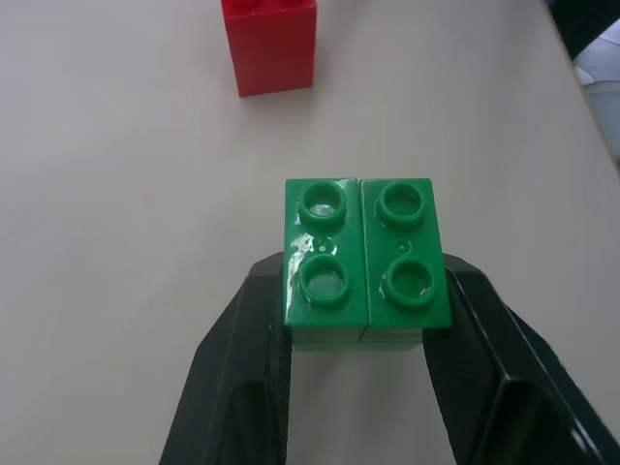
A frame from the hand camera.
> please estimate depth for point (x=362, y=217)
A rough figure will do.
About 8 cm.
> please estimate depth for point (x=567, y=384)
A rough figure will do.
About 6 cm.
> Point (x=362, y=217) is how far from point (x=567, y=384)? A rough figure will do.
About 5 cm.
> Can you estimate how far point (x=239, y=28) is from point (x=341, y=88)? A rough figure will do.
About 5 cm.
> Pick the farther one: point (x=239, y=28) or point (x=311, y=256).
Point (x=239, y=28).
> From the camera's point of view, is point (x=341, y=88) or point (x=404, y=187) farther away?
Point (x=341, y=88).
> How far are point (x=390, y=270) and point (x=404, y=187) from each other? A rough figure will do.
About 2 cm.
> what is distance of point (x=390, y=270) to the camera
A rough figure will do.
About 7 cm.
